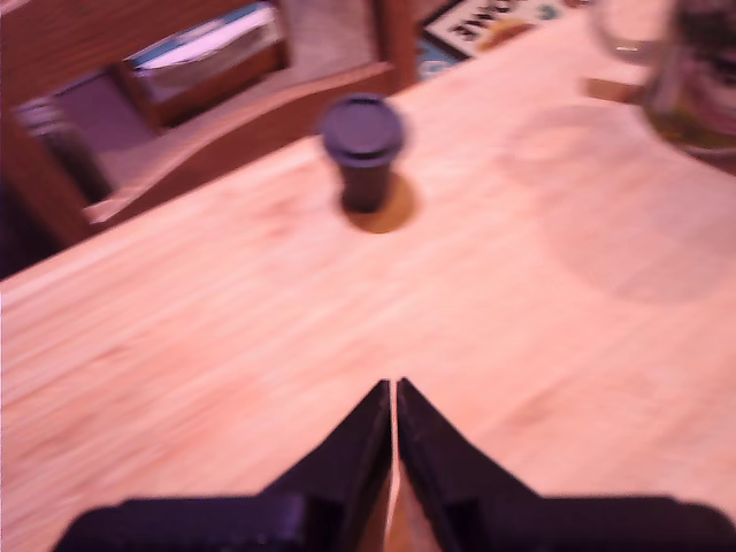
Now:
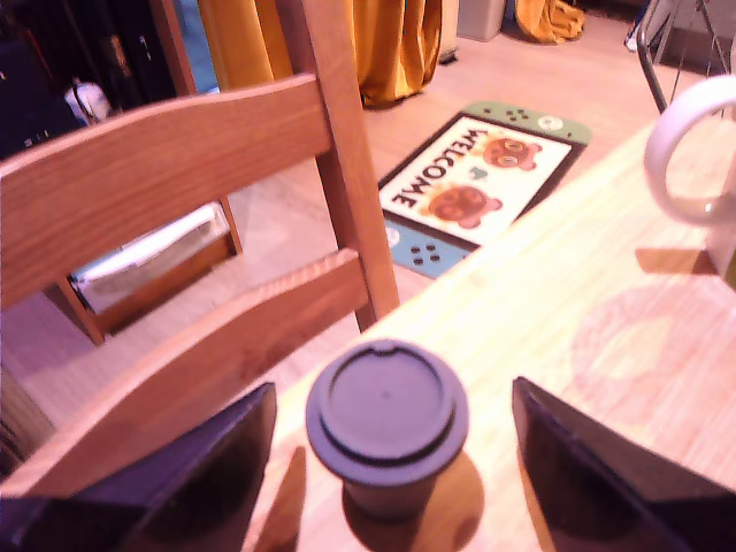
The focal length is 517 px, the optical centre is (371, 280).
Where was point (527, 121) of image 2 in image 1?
out of view
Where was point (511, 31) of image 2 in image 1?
out of view
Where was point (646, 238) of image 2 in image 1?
[598, 71]
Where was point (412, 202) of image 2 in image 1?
[471, 35]
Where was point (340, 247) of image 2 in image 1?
[380, 61]
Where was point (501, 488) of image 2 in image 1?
[433, 205]
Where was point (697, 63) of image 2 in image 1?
out of view
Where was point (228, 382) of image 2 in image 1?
hidden
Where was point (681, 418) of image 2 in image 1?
[559, 186]
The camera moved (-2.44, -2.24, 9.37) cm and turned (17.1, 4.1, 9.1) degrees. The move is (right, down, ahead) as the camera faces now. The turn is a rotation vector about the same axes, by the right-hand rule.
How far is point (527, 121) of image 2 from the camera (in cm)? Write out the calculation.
In image 1: out of view, so can't triangulate
Depth ~ 171.6 cm
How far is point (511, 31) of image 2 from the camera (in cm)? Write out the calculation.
In image 1: out of view, so can't triangulate
Depth ~ 229.1 cm
